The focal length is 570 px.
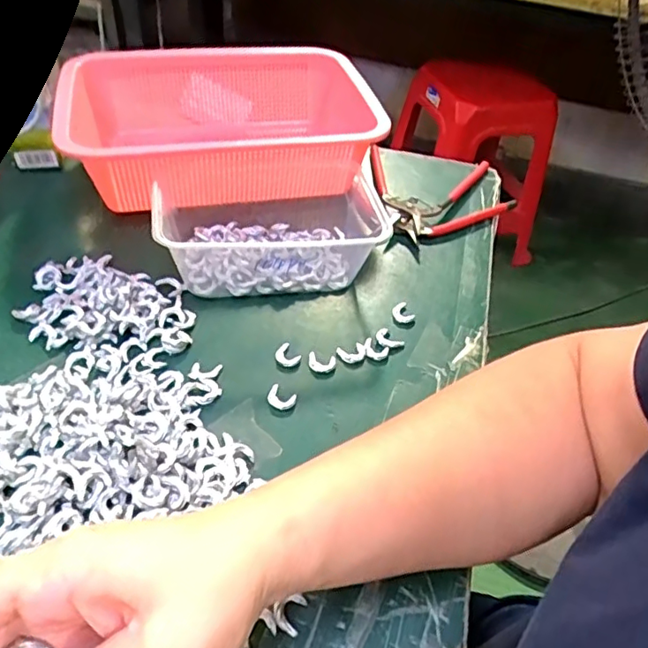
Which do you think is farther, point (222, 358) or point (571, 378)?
point (222, 358)

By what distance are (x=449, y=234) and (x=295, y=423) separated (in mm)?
231

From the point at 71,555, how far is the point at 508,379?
21.1 cm

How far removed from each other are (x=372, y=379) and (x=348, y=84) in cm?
29.5

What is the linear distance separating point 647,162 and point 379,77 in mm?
911

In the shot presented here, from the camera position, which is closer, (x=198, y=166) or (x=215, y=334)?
(x=215, y=334)

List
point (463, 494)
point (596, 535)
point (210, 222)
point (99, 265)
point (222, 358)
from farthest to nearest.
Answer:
point (210, 222) > point (99, 265) > point (222, 358) > point (463, 494) > point (596, 535)

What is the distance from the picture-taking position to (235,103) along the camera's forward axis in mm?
570

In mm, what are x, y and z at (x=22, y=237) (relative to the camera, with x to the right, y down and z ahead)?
(-237, -68, 447)

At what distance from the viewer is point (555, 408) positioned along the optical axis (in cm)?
27.9

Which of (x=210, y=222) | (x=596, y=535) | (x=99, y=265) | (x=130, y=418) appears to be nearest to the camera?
(x=596, y=535)

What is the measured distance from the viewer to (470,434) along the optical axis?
0.887 ft

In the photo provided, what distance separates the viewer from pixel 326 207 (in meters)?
0.490

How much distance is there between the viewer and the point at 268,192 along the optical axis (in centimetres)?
48.7

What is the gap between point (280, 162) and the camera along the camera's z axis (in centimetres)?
45.4

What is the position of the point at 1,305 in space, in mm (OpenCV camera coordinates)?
(-223, -13, 394)

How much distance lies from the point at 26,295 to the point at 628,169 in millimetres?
2002

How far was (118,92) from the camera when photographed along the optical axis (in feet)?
1.752

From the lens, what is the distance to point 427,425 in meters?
0.275

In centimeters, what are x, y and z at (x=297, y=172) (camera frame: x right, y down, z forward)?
(-2.1, -12.4, 46.7)

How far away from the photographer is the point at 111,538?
0.642ft

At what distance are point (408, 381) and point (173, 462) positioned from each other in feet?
0.515

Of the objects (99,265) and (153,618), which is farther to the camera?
(99,265)
